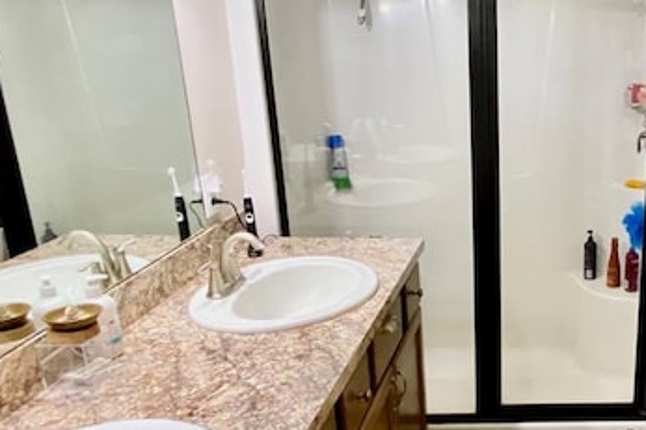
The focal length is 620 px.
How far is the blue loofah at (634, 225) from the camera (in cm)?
262.9
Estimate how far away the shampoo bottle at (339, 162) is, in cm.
266.8
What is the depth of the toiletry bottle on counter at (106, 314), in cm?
129.4
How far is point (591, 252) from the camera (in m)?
2.773
